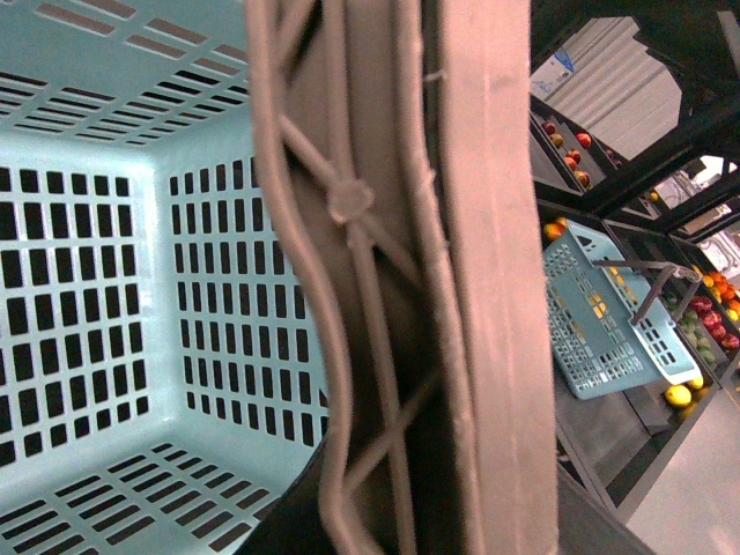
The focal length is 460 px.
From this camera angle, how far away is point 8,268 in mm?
257

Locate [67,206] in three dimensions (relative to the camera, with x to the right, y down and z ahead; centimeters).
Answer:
(-18.6, -4.7, 28.1)

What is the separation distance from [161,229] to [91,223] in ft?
0.139

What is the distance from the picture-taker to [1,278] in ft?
0.836

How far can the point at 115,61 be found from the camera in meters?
0.197

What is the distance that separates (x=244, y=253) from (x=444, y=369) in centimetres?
25.4

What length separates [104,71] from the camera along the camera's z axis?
0.665ft

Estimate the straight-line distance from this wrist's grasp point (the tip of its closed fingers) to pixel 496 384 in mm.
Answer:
50

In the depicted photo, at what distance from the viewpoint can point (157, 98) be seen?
0.777 ft

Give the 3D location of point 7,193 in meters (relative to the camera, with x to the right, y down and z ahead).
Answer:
(-0.204, -0.051, 0.258)

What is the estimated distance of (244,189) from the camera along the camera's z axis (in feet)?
0.922

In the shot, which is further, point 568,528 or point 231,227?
point 231,227

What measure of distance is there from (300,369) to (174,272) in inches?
4.67

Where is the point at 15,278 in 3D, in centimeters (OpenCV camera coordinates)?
(-20.2, -0.3, 26.0)

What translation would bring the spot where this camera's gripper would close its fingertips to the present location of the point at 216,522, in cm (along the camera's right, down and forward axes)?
(-9.1, 10.8, 14.1)

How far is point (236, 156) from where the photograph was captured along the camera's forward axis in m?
0.280

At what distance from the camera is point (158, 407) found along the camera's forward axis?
318 millimetres

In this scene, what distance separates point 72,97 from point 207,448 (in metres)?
0.218

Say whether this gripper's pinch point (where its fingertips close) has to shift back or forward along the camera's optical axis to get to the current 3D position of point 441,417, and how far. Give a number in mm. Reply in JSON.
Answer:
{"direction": "back", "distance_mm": 46}

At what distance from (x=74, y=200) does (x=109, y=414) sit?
0.450ft

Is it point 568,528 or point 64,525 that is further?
point 64,525

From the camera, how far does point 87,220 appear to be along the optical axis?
0.289m

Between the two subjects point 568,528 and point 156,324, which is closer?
point 568,528

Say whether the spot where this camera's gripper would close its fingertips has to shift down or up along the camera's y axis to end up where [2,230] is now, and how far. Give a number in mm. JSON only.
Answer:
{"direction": "up", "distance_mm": 48}

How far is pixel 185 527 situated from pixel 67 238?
0.184m
